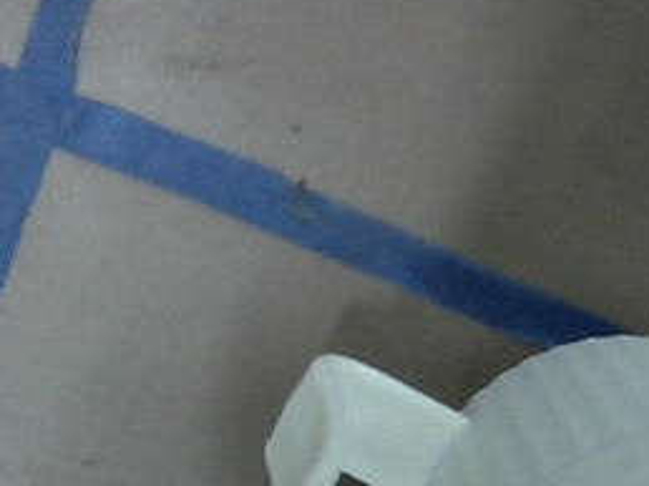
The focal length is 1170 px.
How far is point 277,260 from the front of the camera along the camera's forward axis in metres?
0.213

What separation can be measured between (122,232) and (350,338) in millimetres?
46

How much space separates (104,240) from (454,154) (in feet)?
0.212

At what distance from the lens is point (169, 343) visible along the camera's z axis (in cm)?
21.5

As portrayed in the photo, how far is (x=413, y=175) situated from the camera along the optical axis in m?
0.211

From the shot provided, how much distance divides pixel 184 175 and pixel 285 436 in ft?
0.168

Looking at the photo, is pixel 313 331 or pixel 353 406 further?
pixel 313 331

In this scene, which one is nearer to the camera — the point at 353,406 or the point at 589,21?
the point at 353,406

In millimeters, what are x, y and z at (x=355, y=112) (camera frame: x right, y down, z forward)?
(6, -23, 208)

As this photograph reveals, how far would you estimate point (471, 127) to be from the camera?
0.689 feet

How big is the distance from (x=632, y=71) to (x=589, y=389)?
2.49 inches

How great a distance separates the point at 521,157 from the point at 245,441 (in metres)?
0.074

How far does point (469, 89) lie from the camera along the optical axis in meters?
0.209

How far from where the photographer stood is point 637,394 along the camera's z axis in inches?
6.72

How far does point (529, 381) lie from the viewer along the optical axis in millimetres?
193

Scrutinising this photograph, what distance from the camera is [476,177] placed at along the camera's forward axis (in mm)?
212

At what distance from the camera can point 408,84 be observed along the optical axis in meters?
0.208

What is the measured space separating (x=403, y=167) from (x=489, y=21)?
0.029 metres

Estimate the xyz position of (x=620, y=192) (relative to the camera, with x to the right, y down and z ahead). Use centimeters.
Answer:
(5.4, -0.9, 21.4)

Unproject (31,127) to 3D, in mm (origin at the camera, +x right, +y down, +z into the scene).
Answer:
(-51, -20, 206)

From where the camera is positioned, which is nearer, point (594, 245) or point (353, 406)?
point (353, 406)
